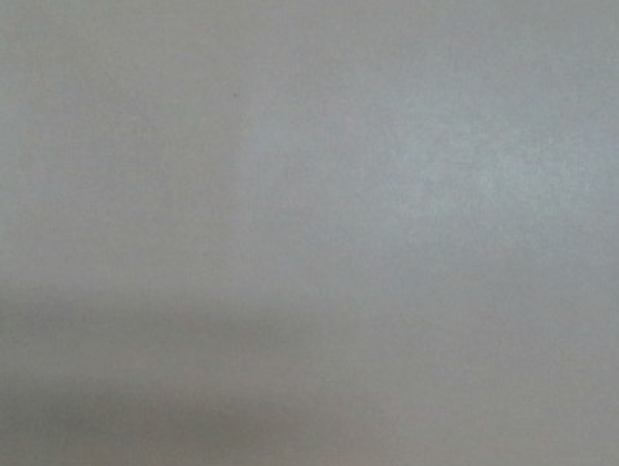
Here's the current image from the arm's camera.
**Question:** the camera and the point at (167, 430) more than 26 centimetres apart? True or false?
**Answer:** True

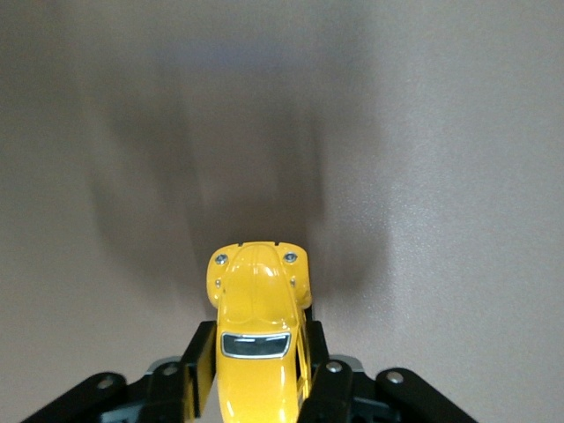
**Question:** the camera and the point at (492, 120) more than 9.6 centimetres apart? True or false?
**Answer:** True

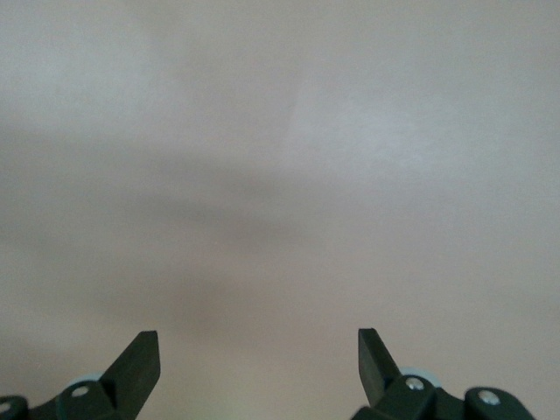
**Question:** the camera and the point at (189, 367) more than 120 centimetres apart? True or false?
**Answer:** False

